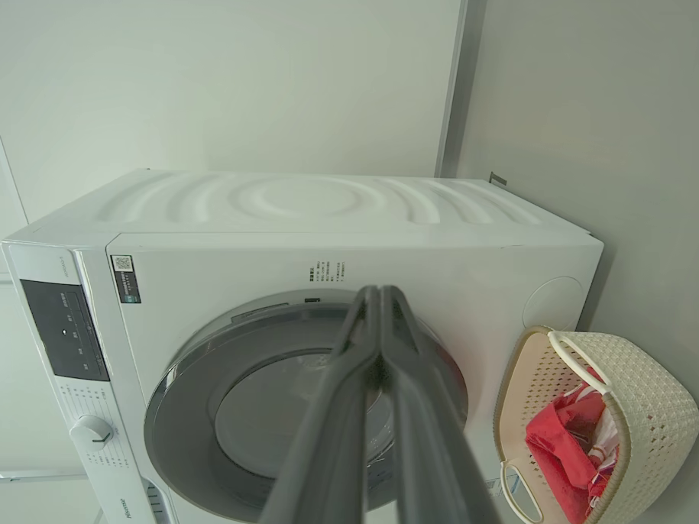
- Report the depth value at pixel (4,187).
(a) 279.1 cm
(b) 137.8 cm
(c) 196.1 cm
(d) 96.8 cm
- d
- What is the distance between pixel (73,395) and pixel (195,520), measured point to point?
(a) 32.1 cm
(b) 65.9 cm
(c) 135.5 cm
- a
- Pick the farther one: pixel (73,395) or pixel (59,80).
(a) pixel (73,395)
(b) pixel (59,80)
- b
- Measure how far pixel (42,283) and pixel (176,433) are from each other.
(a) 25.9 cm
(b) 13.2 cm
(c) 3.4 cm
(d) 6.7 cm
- a
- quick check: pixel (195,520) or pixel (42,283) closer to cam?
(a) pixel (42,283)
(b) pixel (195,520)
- a
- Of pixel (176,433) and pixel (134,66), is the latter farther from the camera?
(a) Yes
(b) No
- a
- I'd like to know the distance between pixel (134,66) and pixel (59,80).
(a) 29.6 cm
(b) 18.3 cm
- b
